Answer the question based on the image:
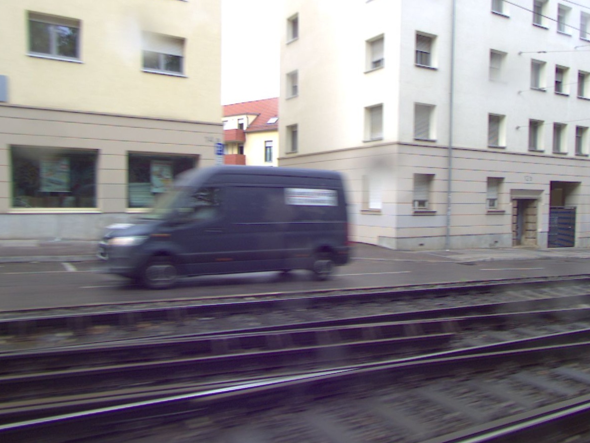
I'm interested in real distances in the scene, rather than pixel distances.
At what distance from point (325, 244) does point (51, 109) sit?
10.9m

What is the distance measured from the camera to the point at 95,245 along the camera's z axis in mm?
13649

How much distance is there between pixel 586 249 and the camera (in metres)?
24.9

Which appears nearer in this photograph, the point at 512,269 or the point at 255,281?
the point at 255,281

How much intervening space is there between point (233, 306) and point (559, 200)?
2778 centimetres

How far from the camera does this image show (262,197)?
36.1 feet

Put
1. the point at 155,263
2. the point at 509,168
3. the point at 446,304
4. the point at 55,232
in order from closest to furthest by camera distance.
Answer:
the point at 446,304 < the point at 155,263 < the point at 55,232 < the point at 509,168

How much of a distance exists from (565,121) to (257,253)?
914 inches

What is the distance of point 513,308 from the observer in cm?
750

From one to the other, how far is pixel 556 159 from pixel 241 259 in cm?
2249

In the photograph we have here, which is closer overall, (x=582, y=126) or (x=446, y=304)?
(x=446, y=304)

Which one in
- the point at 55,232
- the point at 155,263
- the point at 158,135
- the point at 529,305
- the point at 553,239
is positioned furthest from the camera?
the point at 553,239

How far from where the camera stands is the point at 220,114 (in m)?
19.8

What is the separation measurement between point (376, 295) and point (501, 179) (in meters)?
18.3

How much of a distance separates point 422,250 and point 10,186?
15.2 m

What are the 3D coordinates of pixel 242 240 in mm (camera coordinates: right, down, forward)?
(-1169, 398, 10840)

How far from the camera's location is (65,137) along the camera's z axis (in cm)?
1678

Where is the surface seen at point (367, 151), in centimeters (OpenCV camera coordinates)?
(323, -299, 2216)

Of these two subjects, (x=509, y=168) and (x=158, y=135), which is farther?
(x=509, y=168)

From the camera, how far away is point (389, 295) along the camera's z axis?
361 inches

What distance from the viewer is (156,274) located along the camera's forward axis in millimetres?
11095

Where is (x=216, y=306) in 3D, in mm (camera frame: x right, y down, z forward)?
(-1153, 1185, 7198)

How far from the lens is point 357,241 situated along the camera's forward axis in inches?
484
